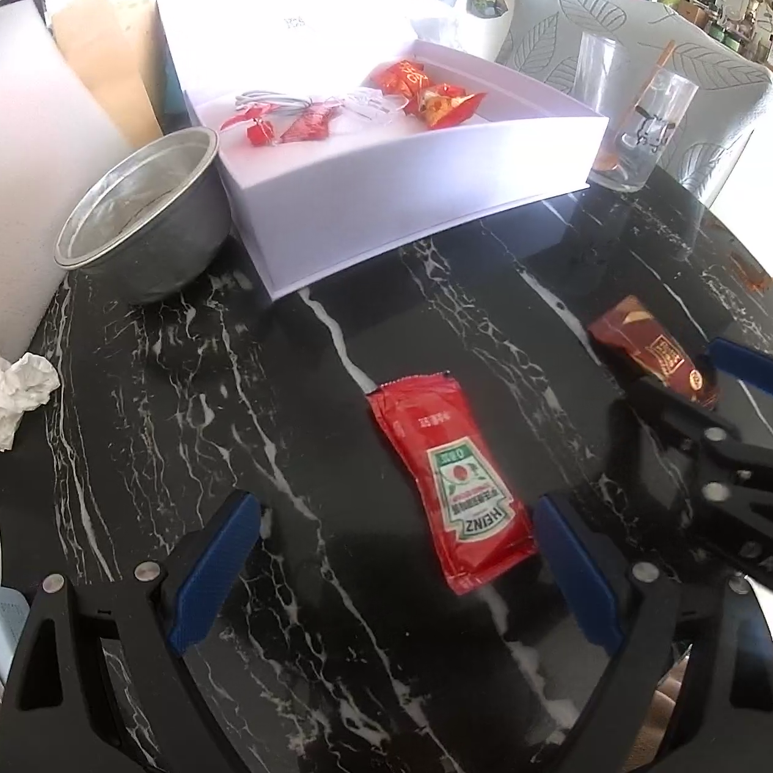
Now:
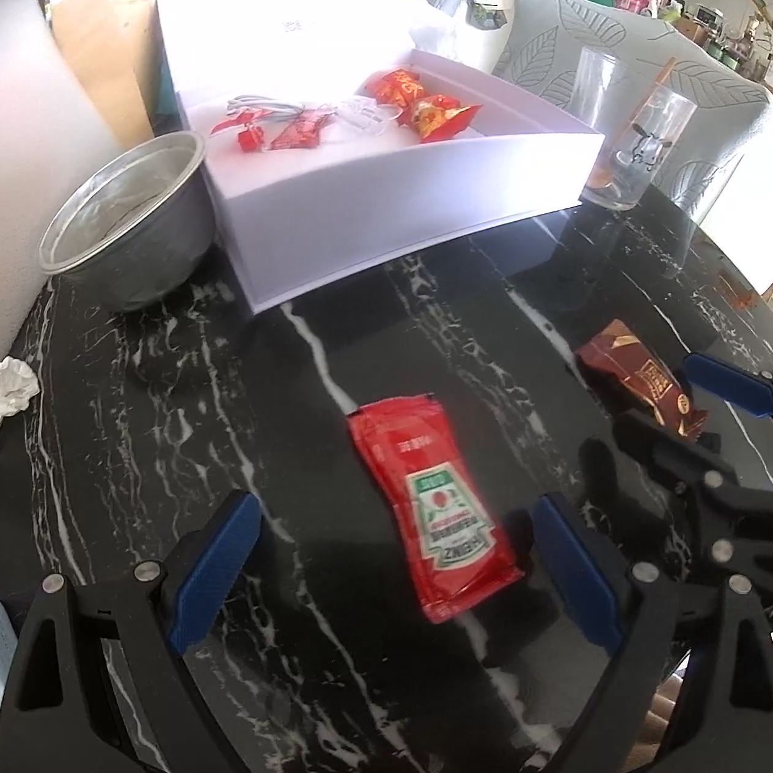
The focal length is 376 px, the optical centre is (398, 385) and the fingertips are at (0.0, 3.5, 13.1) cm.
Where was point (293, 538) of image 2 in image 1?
[316, 515]
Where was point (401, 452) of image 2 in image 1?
[421, 428]
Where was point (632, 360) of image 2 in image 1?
[643, 336]
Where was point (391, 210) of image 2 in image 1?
[402, 196]
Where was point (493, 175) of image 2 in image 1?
[501, 159]
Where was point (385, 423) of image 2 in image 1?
[404, 400]
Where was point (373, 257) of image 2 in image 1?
[386, 242]
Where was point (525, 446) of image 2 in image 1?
[541, 421]
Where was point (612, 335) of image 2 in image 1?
[623, 311]
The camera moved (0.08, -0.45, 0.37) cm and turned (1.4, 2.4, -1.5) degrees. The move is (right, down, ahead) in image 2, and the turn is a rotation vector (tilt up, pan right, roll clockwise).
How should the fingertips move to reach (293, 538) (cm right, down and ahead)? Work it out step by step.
Same point in image 1: (316, 515)
Lens distortion: too large to triangulate
Estimated depth ≈ 11.3 cm
Right of the camera ≈ -3.4 cm
Down from the camera ≈ 5.0 cm
From the fingertips = (right, down, depth) - fingertips = (-3.4, 5.0, 11.3) - (0.0, 3.5, 13.1) = (-3.4, 1.5, -1.8) cm
Between the fingers? maybe
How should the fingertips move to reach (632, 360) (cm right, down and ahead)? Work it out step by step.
Same point in image 1: (643, 336)
Lens distortion: too large to triangulate
Estimated depth ≈ 14.5 cm
Right of the camera ≈ 10.5 cm
Down from the camera ≈ -1.1 cm
From the fingertips = (right, down, depth) - fingertips = (10.5, -1.1, 14.5) - (0.0, 3.5, 13.1) = (10.5, -4.6, 1.4) cm
Between the fingers? no
